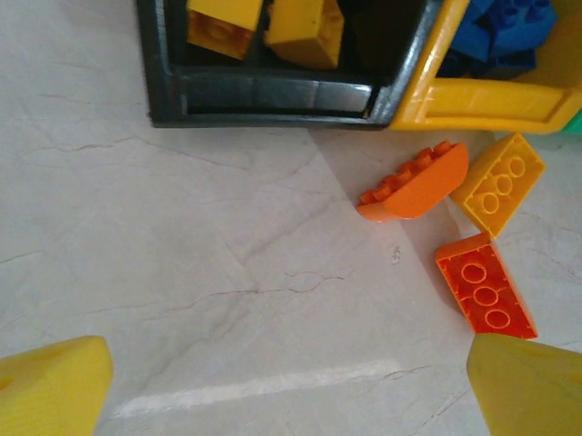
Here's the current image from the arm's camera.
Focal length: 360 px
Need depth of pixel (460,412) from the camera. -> About 22.5 centimetres.
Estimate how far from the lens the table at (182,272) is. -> About 18.5 centimetres.
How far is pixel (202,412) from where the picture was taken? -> About 18.4 centimetres.
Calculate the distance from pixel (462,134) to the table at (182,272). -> About 19.8 centimetres.
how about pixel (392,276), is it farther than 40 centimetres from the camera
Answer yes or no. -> No.
